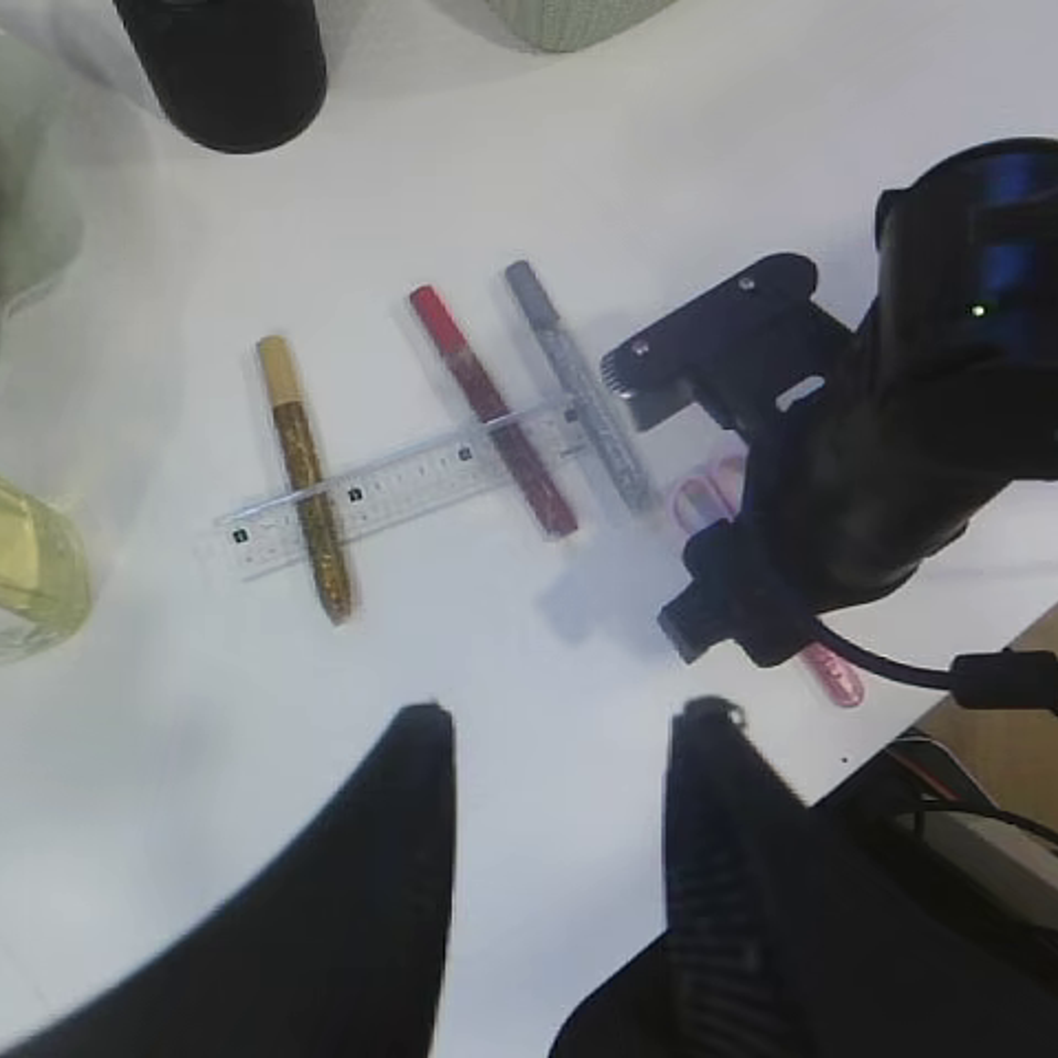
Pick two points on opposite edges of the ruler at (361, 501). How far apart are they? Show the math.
Physical size ≈ 16.3 cm
Opposite edges: (224, 549), (582, 426)
Apparent size = √((582 - 224)² + (549 - 426)²) = 379 px
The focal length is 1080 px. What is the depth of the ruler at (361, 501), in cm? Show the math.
Depth = focal length · physical size / apparent size = 1080 · 16.3 / 379 = 46.4 cm
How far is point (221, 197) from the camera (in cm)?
50.1
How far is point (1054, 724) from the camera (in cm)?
115.7
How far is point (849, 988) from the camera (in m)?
0.07
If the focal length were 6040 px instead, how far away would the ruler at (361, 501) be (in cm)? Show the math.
Depth = focal length · physical size / apparent size = 6040 · 16.3 / 379 = 259.8 cm
